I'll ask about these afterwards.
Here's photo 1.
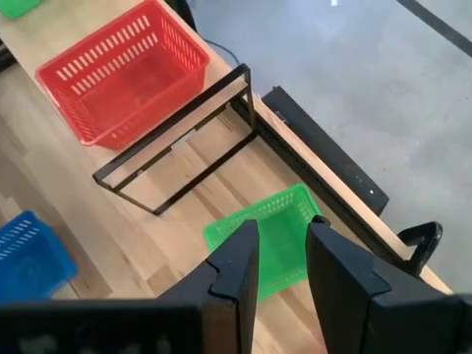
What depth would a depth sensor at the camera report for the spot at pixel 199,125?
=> 15.1 inches
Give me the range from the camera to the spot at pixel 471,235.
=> 49.2 inches
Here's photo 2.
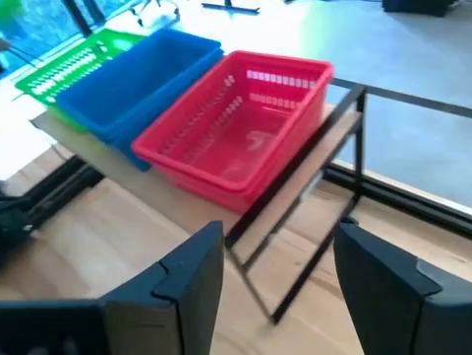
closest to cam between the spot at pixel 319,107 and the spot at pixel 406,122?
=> the spot at pixel 319,107
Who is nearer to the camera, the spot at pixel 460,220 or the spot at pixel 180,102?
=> the spot at pixel 180,102
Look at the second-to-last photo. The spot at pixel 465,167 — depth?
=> 52.8 inches
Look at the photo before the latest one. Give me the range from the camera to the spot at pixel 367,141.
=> 55.7 inches
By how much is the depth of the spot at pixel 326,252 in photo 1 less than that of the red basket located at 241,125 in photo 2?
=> 10.5 inches
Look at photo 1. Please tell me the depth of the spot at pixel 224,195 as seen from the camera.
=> 19.8 inches
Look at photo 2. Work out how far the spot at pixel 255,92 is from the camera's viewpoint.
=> 13.6 inches
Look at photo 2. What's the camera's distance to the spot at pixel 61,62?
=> 19.1 inches
